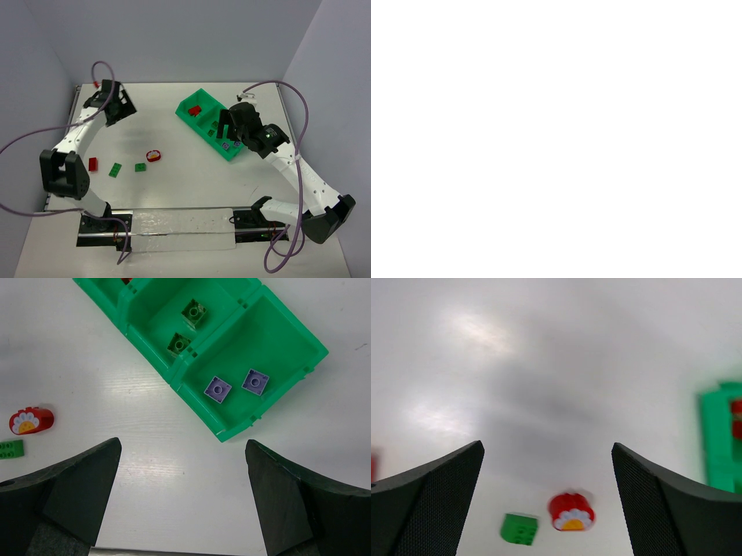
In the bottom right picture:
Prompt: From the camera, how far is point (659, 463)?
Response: about 13.9 inches

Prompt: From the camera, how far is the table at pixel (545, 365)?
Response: about 11.1 inches

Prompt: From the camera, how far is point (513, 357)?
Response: about 10.7 inches

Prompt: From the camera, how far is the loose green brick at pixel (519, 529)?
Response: about 12.1 inches

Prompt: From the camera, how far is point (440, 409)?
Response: about 10.6 inches

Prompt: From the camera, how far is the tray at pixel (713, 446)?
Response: about 13.0 inches

